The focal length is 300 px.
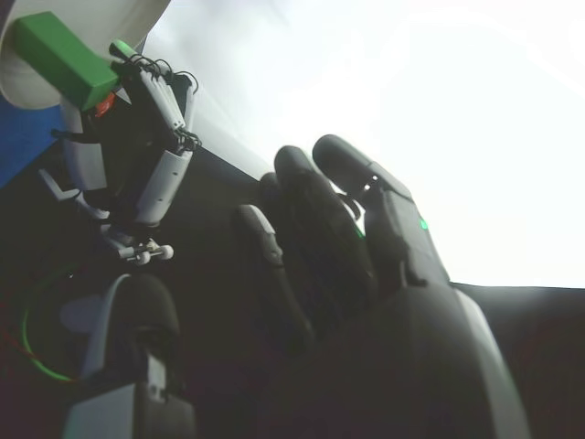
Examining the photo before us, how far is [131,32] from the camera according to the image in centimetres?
25.8
